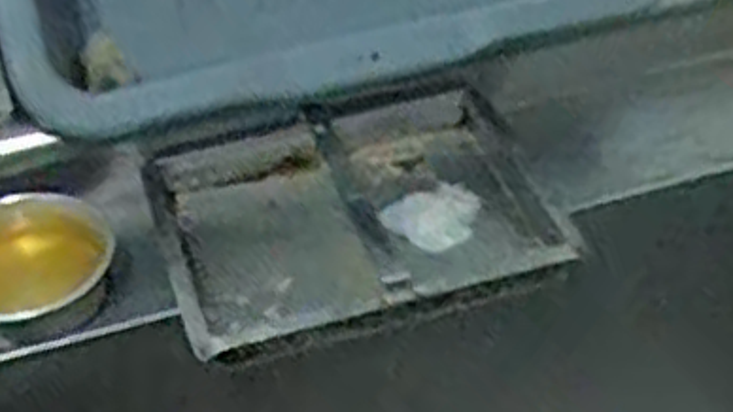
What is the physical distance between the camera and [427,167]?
863mm

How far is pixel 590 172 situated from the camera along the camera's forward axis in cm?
85.3

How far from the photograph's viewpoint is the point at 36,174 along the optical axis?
799mm

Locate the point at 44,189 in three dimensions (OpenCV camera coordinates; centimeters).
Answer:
(-21.2, -1.1, 80.2)

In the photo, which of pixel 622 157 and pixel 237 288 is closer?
pixel 237 288

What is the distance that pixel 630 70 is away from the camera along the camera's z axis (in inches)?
33.17

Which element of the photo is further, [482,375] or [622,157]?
[482,375]

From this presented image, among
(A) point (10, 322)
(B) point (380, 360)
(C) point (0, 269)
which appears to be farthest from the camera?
(B) point (380, 360)

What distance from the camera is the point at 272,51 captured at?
1.028m

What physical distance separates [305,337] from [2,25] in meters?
0.336

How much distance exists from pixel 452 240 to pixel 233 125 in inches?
6.52

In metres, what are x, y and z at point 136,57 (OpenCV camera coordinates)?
(-0.189, -0.122, 1.005)

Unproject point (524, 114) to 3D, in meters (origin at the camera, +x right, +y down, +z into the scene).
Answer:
(0.111, -0.064, 0.860)

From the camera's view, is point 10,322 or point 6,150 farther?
point 6,150

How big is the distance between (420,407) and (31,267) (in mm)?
401

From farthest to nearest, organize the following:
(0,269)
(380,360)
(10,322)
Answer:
1. (380,360)
2. (0,269)
3. (10,322)

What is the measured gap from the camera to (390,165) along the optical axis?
852 millimetres

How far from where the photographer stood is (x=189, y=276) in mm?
745

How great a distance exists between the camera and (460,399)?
1090 millimetres

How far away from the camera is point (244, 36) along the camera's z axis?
1.052 metres

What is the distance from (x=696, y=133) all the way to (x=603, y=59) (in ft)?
0.293

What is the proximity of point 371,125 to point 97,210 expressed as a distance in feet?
0.635

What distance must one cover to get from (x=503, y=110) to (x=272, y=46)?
0.256 meters
